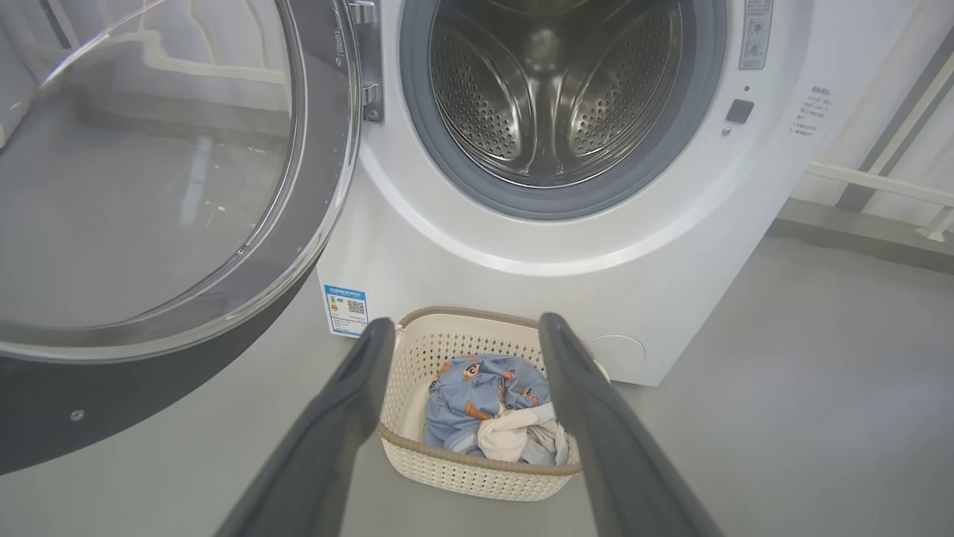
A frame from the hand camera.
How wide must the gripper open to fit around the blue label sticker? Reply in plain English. 0.065 m wide.
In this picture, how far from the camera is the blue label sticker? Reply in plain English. It's 0.572 m away.
